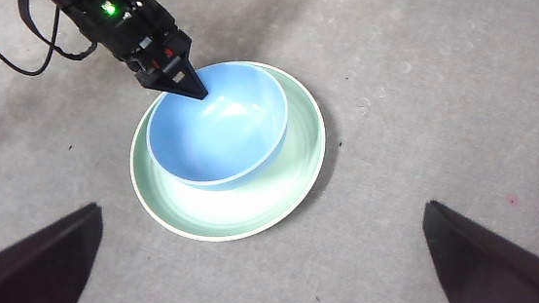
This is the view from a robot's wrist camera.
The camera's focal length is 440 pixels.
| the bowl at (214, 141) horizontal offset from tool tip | Left: 51mm |
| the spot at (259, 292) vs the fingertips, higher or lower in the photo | Lower |
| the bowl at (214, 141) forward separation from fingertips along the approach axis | 316mm |
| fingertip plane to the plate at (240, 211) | 254mm |
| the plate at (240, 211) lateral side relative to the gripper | Left |
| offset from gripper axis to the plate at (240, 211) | Left: 21mm and down: 171mm |
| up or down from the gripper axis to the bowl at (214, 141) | Down |
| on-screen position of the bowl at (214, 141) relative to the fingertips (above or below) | Above |
